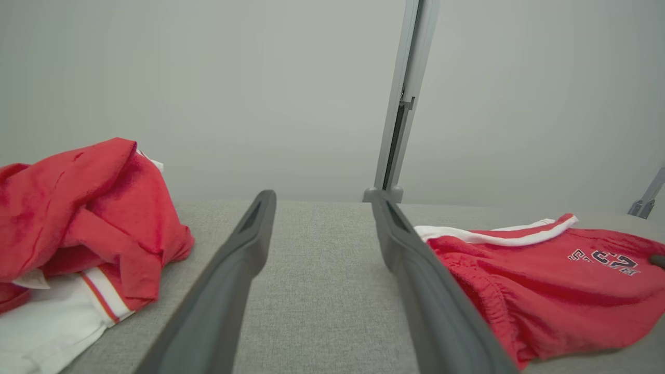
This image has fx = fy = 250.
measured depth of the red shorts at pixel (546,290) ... 9.2 inches
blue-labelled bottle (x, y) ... no blue-labelled bottle in this image
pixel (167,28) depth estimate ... 20.5 inches
